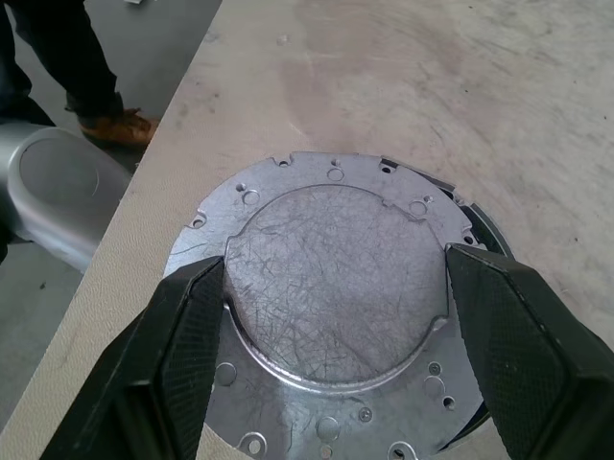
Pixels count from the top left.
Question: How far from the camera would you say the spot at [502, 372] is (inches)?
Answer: 2.8 inches

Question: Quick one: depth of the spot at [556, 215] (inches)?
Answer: 7.3 inches

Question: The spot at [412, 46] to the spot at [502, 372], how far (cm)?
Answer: 22.4 centimeters

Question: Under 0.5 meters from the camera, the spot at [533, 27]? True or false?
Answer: true

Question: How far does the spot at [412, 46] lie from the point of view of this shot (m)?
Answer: 0.240 meters

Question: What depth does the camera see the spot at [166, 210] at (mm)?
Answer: 172 millimeters

